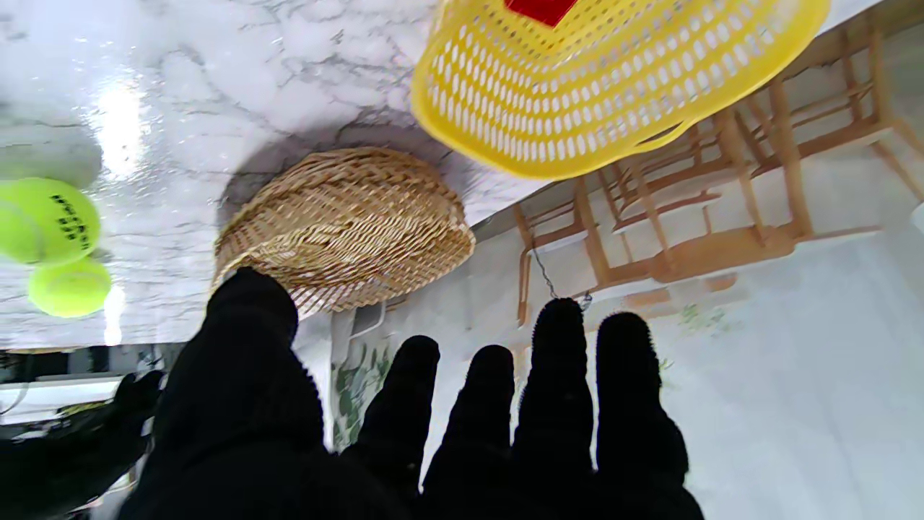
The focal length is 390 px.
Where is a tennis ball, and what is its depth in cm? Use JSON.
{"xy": [49, 217], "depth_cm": 26.7}
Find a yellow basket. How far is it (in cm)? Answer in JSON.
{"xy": [550, 100], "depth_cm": 26.5}
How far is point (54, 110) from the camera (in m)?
0.231
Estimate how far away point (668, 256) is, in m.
0.603
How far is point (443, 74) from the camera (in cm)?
20.7
